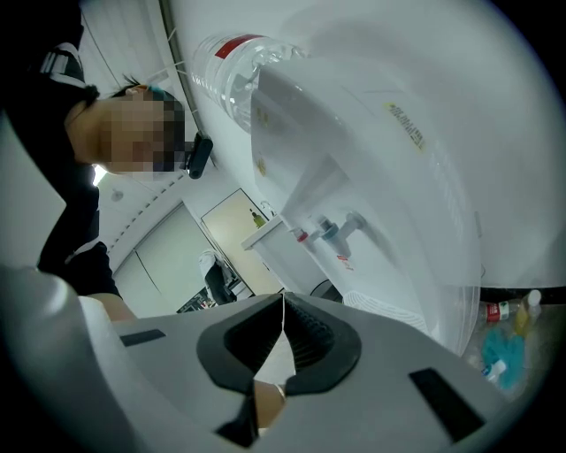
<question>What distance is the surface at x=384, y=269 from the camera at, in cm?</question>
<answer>17.0 centimetres</answer>
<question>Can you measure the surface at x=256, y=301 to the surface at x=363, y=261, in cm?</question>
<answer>19.8 centimetres</answer>
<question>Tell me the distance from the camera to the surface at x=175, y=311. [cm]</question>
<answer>190.0 centimetres</answer>
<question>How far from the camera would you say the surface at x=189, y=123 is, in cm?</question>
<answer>138.8 centimetres</answer>
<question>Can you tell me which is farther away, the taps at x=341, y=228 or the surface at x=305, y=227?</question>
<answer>the surface at x=305, y=227</answer>
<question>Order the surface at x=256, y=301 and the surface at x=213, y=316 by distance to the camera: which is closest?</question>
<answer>the surface at x=213, y=316</answer>
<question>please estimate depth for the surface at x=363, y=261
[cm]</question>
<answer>20.5 centimetres</answer>
